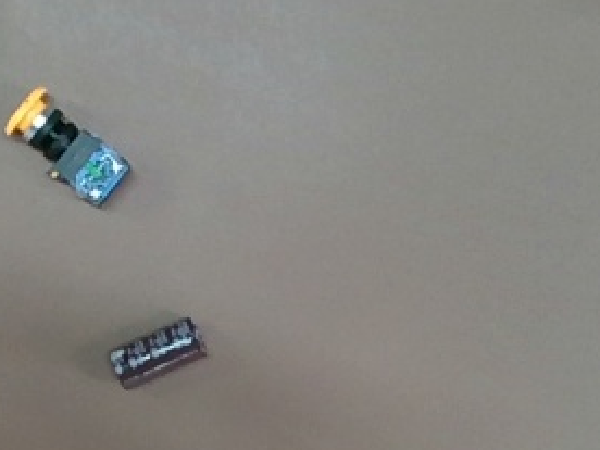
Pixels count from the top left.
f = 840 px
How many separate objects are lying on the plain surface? Two
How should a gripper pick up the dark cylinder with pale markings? Grip it gently across its sides near the middle, so that it doesn't roll or get crushed.
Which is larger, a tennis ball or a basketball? A basketball
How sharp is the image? It is rather soft and blurry, so the fine print on the objects can't be read.
Estimate how far from the lens the yellow-headed button at pixel 68,144 is. around 53.3 cm
What's the depth of the spot at 90,192 in this frame? around 53.6 cm
How far into the scene is the spot at 122,101, counting from the camera? around 56.0 cm
If I'm looking through this camera, how far away is the dark block at pixel 161,353? around 55.8 cm
